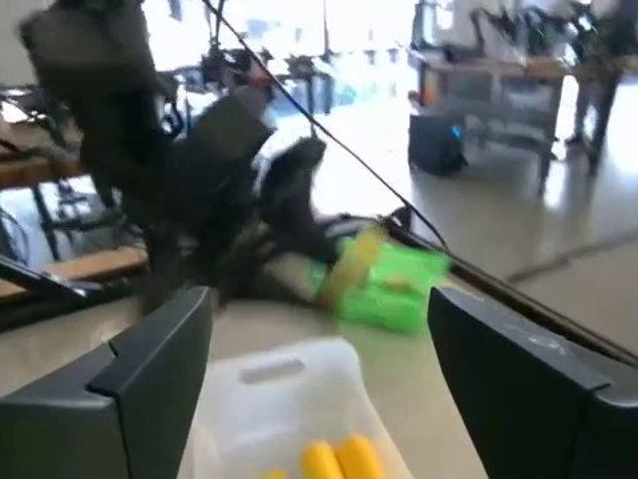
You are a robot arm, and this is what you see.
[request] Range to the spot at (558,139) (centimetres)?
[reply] 329.0 centimetres.
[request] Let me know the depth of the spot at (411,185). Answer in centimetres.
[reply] 356.2 centimetres.
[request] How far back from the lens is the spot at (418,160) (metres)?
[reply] 3.711 metres.
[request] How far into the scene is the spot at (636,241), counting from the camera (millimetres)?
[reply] 2567 millimetres.
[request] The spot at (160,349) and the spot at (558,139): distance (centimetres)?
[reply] 375.9 centimetres.
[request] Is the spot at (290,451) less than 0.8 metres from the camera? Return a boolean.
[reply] True
